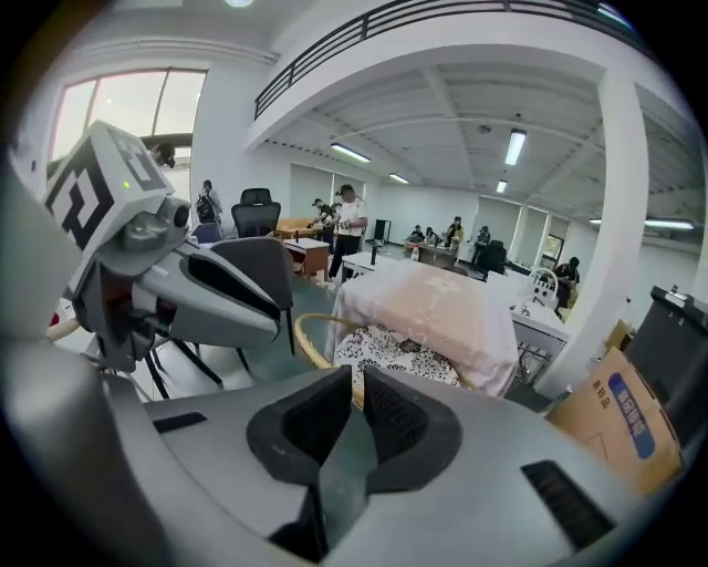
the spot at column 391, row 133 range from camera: 2.5 meters
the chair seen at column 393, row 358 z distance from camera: 0.6 meters
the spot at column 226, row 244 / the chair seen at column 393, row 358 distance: 0.7 meters
